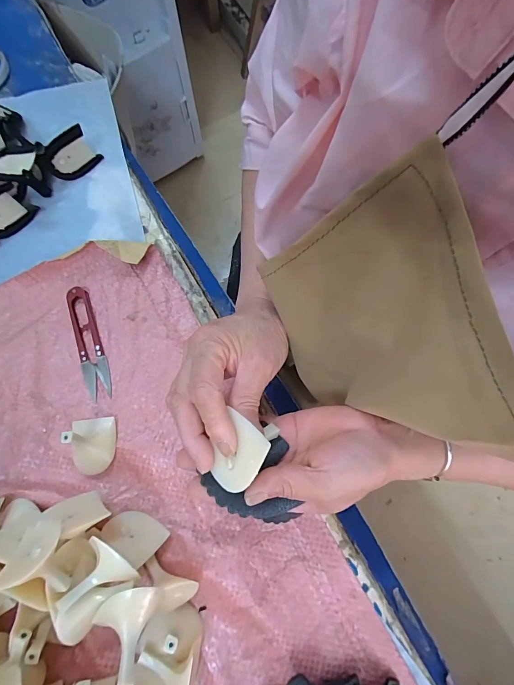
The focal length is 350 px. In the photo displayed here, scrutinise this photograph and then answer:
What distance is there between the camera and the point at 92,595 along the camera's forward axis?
0.852 ft

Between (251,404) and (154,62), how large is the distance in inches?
34.71

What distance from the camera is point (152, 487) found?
32.7 cm

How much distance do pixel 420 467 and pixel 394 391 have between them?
73 millimetres

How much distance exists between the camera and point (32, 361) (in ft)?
1.14

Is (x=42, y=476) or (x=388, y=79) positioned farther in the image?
(x=42, y=476)

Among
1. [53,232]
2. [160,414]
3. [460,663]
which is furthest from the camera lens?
[460,663]

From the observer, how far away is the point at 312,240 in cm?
21.6

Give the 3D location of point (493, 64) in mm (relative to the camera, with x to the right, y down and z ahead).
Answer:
(96, -113, 138)

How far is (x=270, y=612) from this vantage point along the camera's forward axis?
0.30 meters

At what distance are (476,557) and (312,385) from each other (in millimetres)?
980

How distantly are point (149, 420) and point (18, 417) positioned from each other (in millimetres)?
125

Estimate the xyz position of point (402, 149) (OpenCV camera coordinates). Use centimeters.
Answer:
(8.0, -10.5, 18.6)

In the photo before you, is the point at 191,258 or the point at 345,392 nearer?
the point at 345,392

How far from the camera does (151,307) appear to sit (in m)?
0.36

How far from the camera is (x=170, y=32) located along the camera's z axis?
754 millimetres

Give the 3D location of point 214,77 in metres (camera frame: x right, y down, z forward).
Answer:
(-0.141, -0.885, 1.135)

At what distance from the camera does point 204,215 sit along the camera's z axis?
1112mm

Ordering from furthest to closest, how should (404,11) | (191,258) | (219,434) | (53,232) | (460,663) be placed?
(460,663) → (191,258) → (53,232) → (219,434) → (404,11)

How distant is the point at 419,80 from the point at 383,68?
0.02m

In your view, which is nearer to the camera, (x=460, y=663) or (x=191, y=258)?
(x=191, y=258)

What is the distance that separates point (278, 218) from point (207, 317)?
14.1 cm

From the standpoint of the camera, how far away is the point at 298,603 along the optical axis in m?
0.30
